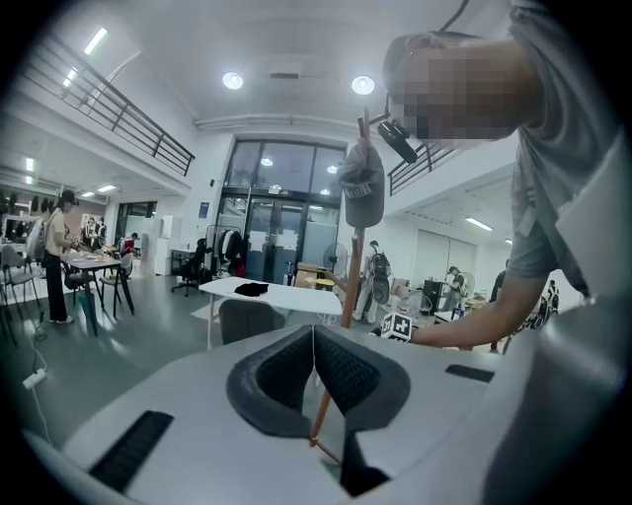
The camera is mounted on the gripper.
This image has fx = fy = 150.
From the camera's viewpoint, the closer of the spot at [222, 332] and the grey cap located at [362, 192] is the grey cap located at [362, 192].
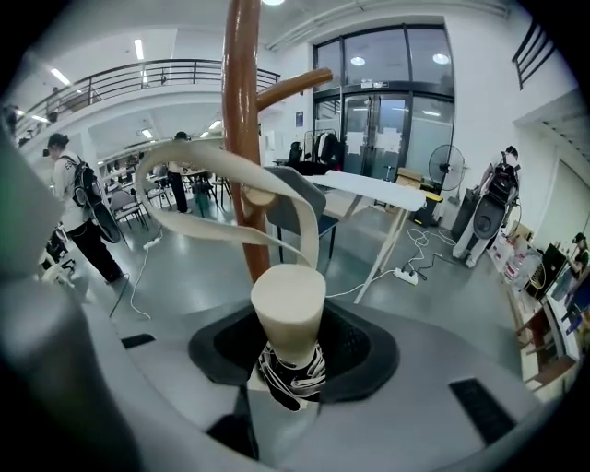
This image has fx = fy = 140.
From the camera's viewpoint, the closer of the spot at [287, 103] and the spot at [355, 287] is the spot at [355, 287].
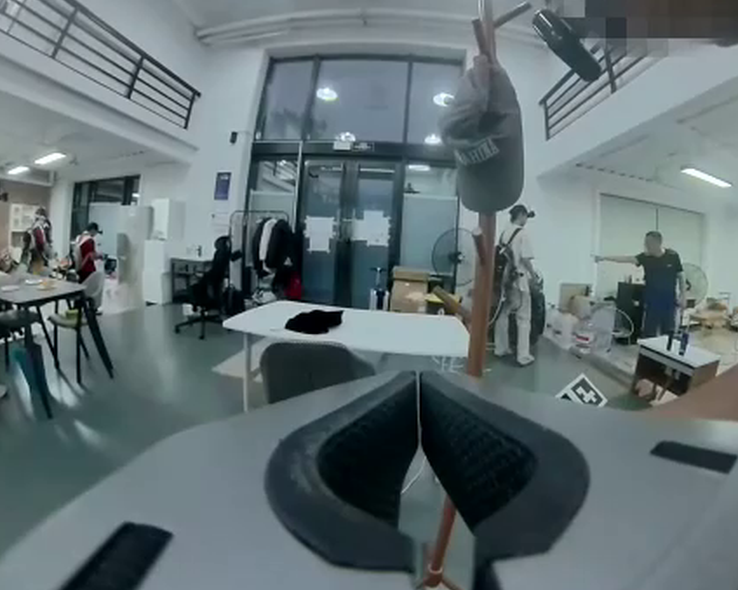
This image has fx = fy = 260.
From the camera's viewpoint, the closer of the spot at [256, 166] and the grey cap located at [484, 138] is the grey cap located at [484, 138].
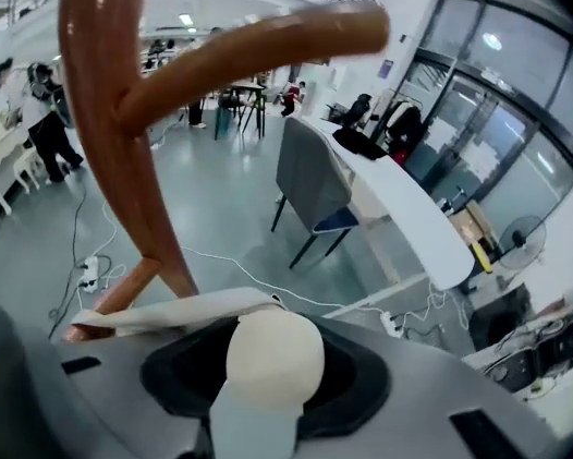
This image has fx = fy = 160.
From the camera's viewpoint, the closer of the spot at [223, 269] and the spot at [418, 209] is the spot at [418, 209].
